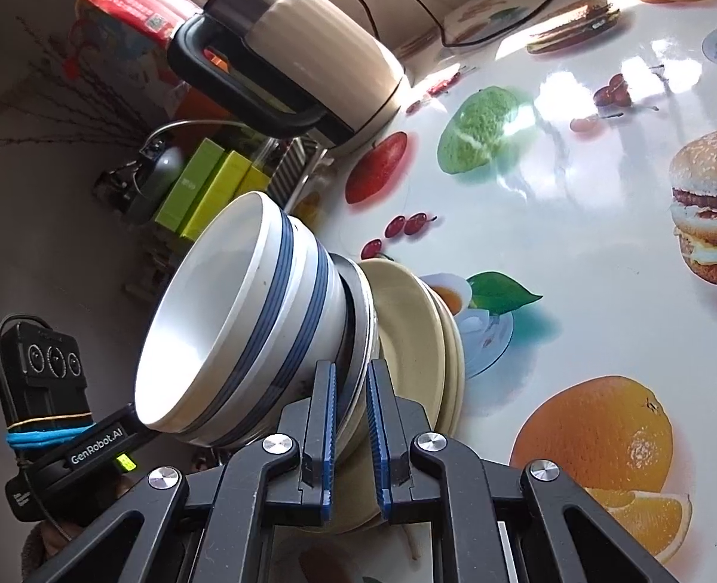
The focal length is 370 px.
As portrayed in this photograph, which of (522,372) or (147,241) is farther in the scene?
(147,241)

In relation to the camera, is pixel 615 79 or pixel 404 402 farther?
pixel 615 79

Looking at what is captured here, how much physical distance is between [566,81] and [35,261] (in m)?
1.217

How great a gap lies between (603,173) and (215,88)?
30.8 cm

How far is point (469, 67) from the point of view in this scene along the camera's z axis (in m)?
0.288

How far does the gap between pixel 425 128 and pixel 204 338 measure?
0.803 feet

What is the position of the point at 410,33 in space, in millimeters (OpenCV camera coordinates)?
(84, -393, 458)

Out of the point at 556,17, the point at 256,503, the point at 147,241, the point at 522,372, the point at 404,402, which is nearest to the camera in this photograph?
the point at 256,503

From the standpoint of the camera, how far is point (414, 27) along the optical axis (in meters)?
0.450

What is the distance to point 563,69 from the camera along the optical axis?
19.0 cm

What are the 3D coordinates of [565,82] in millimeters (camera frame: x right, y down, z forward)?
(139, -135, 185)

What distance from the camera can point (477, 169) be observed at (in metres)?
0.220

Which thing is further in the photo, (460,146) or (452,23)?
(452,23)

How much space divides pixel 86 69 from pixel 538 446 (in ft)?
3.151

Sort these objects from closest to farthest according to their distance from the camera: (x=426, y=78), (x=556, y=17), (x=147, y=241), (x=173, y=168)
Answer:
(x=556, y=17)
(x=426, y=78)
(x=173, y=168)
(x=147, y=241)

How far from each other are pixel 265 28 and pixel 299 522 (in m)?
0.380

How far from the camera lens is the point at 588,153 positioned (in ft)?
0.510

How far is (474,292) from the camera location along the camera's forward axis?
0.181m

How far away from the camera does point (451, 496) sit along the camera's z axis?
0.210 feet

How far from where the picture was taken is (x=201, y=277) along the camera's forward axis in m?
0.193

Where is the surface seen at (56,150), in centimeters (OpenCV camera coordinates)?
(-88.8, -40.5, 75.0)

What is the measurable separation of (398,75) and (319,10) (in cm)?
11.3

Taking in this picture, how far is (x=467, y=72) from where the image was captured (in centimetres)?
28.5
